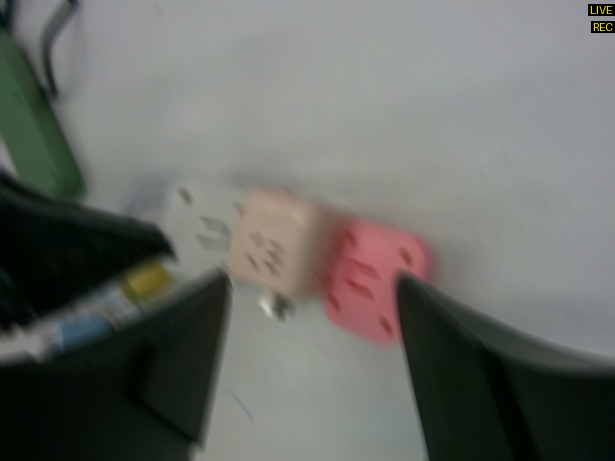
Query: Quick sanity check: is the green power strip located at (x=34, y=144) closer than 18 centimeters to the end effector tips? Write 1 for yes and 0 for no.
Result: 0
